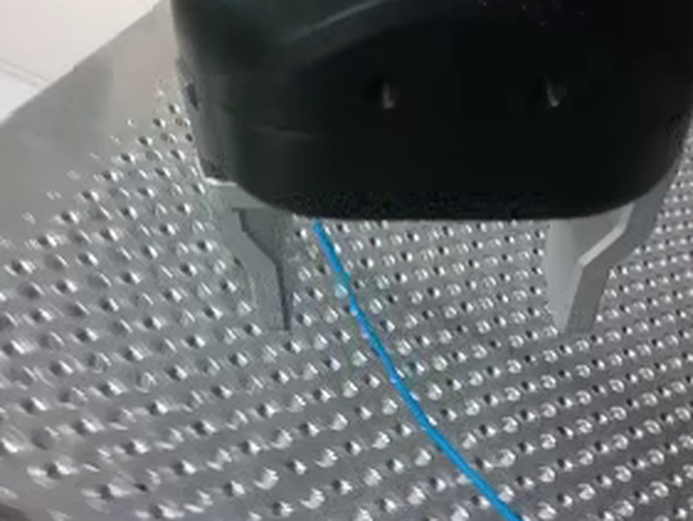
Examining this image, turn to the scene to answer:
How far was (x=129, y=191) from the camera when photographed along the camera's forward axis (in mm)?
389

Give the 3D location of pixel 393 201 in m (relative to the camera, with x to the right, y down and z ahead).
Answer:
(0.006, -0.007, 0.091)

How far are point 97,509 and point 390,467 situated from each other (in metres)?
0.121

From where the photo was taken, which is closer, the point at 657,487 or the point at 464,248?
the point at 657,487

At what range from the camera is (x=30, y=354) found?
0.989 feet

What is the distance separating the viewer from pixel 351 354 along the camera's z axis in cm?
35.9

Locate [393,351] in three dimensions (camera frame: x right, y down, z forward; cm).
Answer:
(2.3, 4.5, 36.8)

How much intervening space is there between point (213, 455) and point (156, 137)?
20.5cm

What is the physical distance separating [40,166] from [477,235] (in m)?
0.250

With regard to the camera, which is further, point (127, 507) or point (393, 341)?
point (393, 341)

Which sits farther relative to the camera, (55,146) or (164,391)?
(55,146)

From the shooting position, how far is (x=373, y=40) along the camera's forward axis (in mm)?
75

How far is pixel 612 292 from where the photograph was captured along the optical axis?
1.540 feet

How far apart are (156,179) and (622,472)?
0.281 meters

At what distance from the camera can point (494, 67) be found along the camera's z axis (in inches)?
3.04

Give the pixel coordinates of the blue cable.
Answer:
(398, 383)

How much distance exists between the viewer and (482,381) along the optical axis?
0.373m

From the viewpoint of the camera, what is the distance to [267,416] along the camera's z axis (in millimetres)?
319
